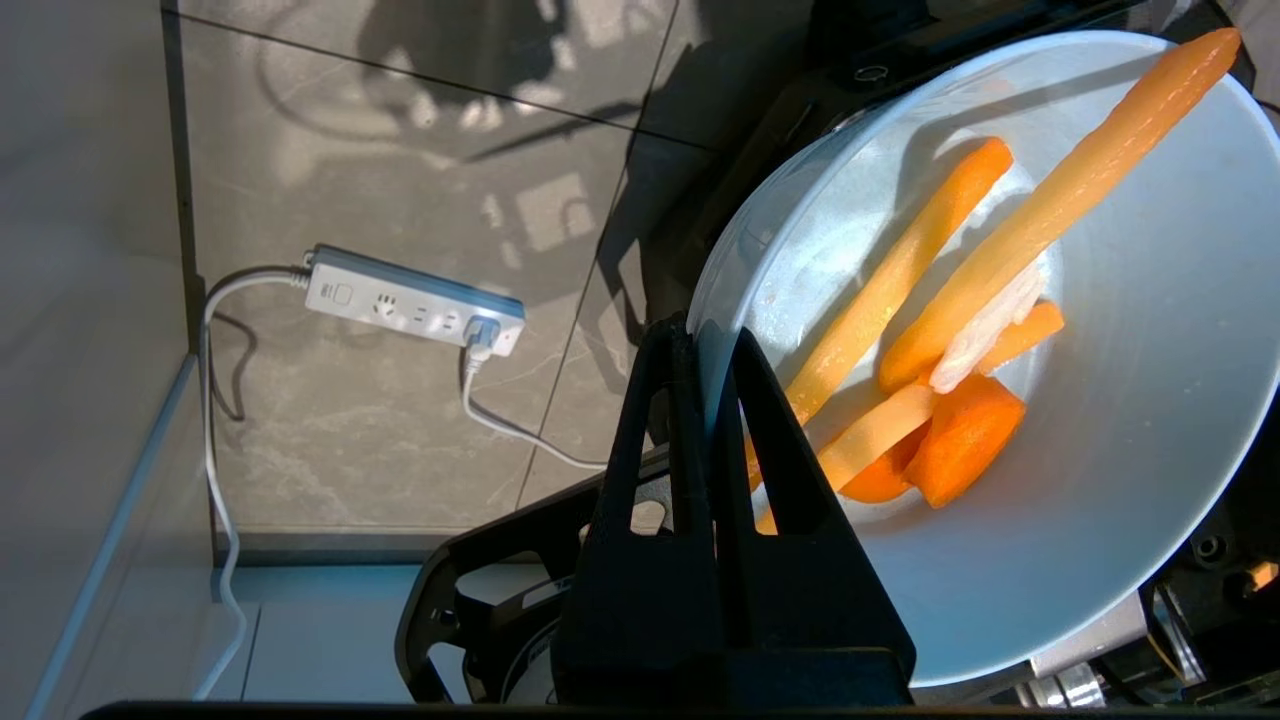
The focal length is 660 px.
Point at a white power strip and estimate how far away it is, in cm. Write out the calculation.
Location: (371, 291)
Endpoints: (311, 275), (520, 331)
Apparent size = √((520 - 311)² + (331 - 275)²) = 216 px
Real size ≈ 20.6 cm
Distance = focal length × real size / apparent size = 660 × 20.6 / 216 = 62.9 cm
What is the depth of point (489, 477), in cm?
87.0
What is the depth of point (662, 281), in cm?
60.6
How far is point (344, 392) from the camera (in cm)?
72.1
